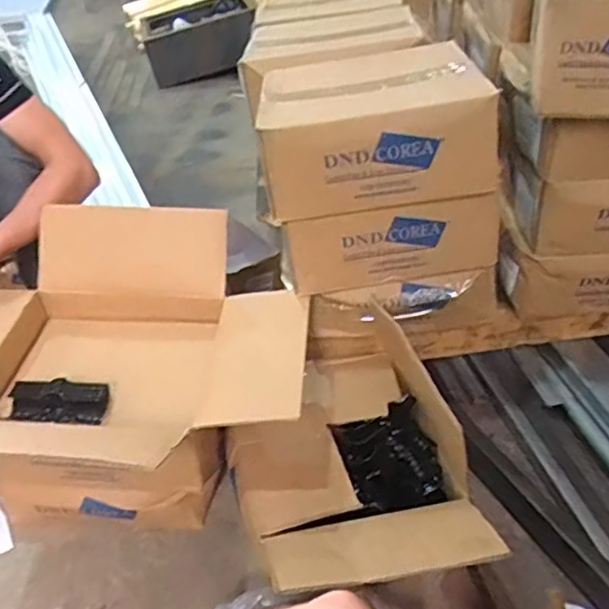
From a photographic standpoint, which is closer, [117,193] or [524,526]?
[524,526]

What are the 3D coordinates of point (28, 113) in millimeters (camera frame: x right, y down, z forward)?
(-455, -314, 1047)

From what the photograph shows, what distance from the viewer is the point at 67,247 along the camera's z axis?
997 millimetres

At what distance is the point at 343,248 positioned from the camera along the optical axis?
914 mm

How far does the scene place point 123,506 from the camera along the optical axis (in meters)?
0.90

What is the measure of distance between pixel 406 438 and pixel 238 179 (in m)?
1.21

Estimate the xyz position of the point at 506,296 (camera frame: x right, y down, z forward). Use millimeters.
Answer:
(335, -13, 1059)

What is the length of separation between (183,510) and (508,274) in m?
0.63

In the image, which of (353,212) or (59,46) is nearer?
(353,212)

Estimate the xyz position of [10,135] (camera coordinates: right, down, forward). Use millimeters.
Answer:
(-481, -277, 1043)

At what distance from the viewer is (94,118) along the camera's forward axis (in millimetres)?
1783

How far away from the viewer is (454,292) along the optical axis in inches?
37.99

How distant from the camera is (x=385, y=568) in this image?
2.240ft

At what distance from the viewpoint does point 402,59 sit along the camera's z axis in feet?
3.06

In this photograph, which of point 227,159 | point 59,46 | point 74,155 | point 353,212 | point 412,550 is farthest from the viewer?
point 59,46

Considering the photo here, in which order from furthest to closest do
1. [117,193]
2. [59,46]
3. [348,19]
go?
[59,46]
[117,193]
[348,19]

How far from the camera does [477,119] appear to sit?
796 mm

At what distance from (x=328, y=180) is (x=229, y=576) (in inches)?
22.29

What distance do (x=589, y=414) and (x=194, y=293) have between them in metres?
0.66

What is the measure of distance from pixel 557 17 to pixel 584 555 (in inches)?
27.15

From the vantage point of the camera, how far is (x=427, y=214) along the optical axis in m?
0.89

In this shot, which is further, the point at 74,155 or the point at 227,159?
the point at 227,159

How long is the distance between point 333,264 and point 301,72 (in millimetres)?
296
